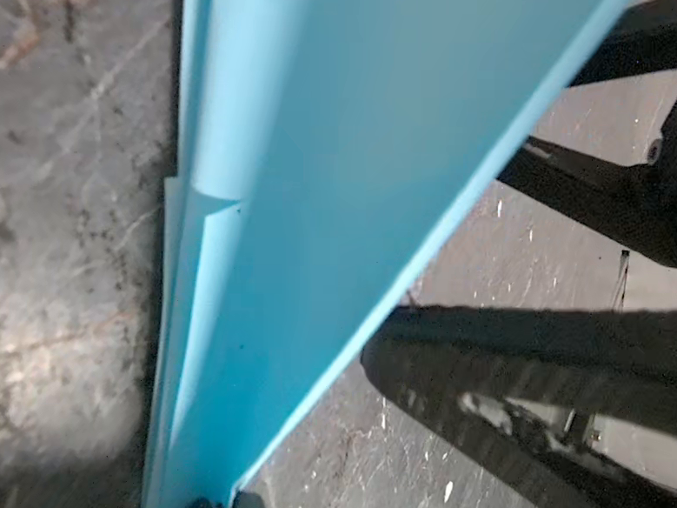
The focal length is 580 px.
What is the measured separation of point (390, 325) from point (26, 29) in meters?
0.06

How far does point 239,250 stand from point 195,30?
1.19 inches

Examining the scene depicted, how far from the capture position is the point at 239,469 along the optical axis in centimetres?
9.3

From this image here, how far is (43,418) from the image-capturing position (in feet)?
0.22

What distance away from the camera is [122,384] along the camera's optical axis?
0.253 ft

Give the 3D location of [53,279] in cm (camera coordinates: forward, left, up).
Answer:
(6.4, 3.4, -0.3)

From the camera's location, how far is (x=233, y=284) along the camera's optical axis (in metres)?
0.09

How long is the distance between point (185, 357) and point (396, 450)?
0.350ft

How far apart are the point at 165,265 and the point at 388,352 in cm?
3.5

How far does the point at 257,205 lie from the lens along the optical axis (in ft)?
0.28

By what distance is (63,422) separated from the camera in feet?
0.23

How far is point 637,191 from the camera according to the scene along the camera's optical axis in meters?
0.15

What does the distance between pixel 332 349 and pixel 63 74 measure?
0.05m

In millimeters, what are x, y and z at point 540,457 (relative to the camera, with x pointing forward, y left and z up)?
(95, -28, -27)

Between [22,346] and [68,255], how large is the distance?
11 millimetres

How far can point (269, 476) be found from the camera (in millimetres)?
116

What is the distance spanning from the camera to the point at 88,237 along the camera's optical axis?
2.65 inches

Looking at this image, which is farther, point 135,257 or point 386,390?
point 386,390

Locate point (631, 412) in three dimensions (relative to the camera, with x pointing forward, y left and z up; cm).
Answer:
(8.0, -3.4, -1.7)
